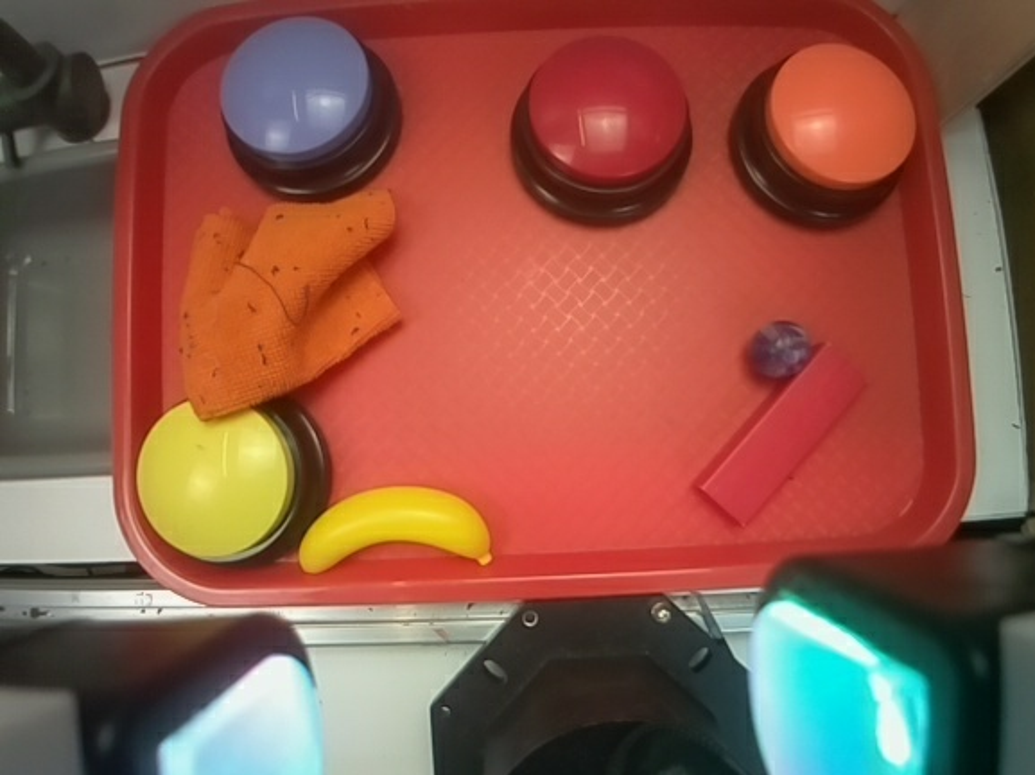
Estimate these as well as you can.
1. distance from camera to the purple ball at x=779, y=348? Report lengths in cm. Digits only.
25.9
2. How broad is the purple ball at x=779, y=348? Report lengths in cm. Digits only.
2.9
